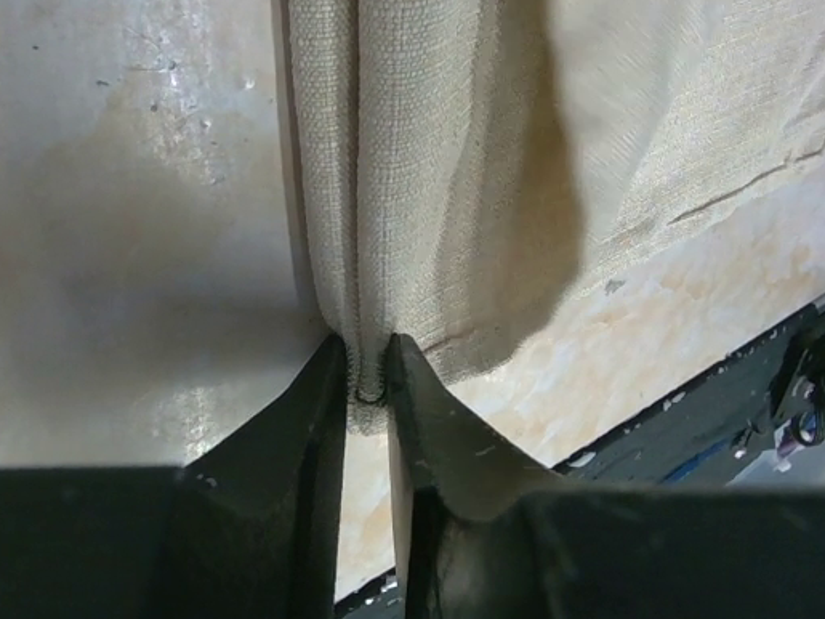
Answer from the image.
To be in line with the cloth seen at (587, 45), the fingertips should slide 5.4 cm right.
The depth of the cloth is 16.9 cm.
